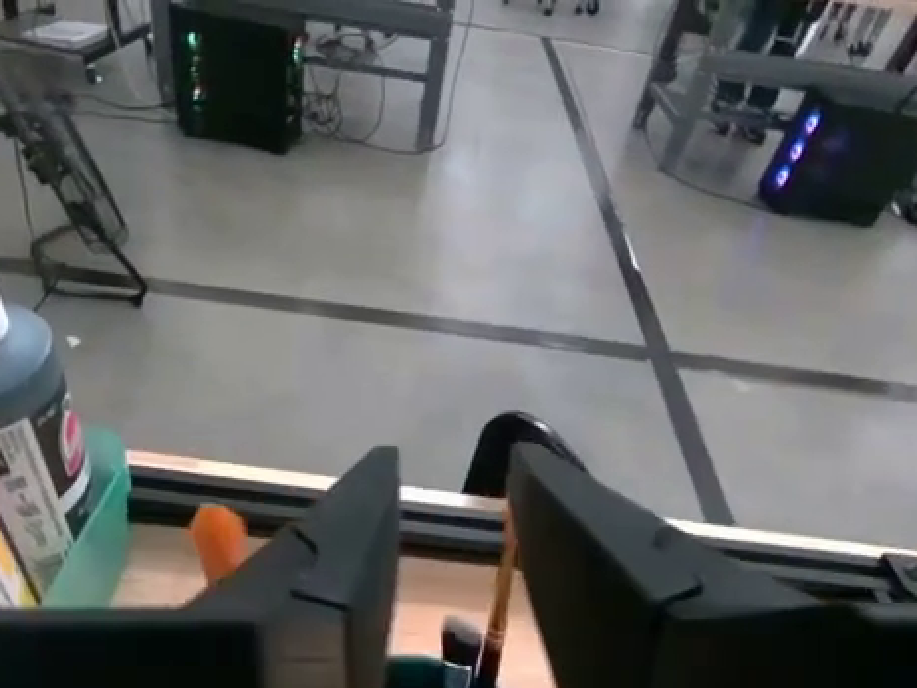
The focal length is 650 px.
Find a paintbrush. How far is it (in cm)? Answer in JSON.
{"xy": [217, 528], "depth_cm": 13.7}
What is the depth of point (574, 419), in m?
1.647
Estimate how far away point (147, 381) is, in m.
1.542
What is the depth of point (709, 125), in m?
3.131
